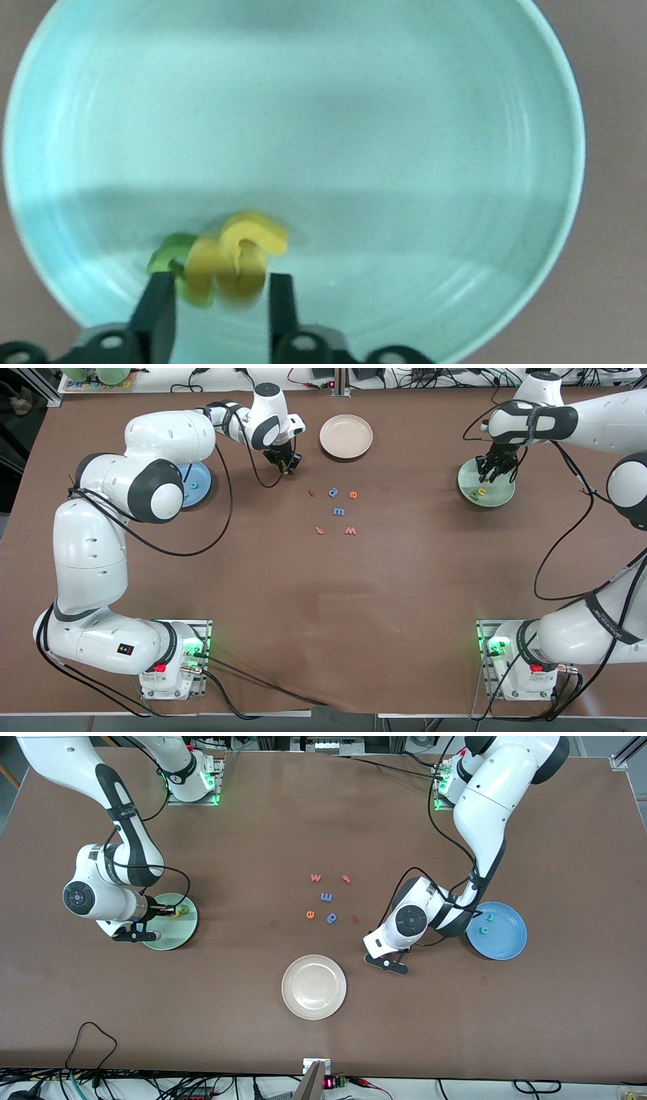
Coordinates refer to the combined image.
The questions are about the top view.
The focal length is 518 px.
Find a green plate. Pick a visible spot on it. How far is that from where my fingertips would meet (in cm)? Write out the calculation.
Where the fingertips would meet: at (223, 305), depth: about 16.4 cm
Green plate: at (297, 62), depth: about 18.2 cm
Forward = object depth - fingertip depth = 18.2 - 16.4 = 1.8 cm
Right of the fingertips: about 2.4 cm
Down from the fingertips: about -7.9 cm
Straight-line distance = sqrt(forward^2 + right^2 + down^2) = sqrt(1.8^2 + 2.4^2 + (-7.9)^2) = 8.5 cm
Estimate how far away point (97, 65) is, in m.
0.18
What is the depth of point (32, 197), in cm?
18.6
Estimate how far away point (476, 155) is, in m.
0.19
